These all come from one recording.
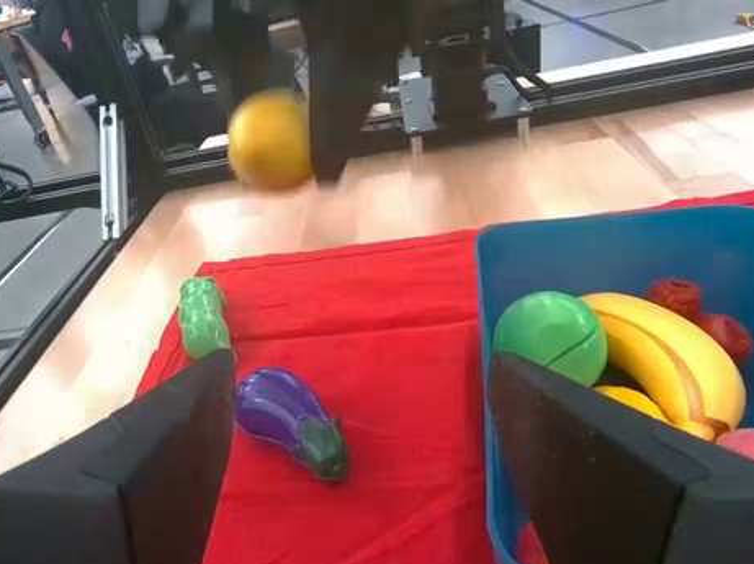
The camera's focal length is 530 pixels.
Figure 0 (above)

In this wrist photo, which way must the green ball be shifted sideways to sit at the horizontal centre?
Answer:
Left
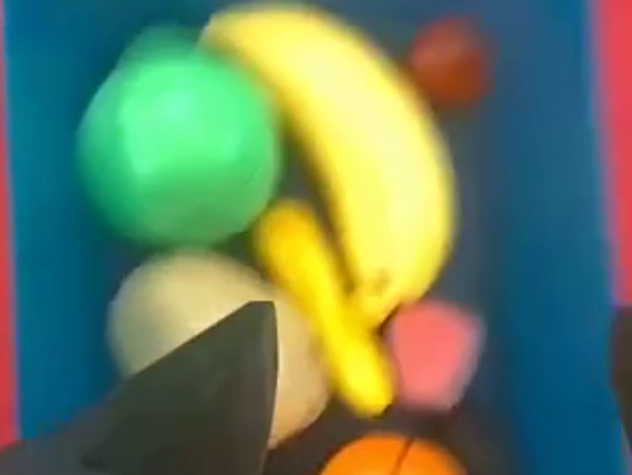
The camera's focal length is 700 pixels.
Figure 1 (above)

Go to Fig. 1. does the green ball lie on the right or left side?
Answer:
Left
